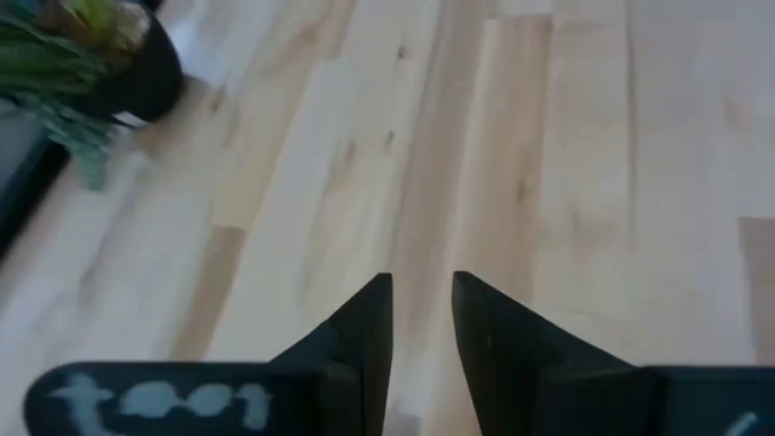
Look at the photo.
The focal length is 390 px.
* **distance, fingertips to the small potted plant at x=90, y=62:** 30 cm.
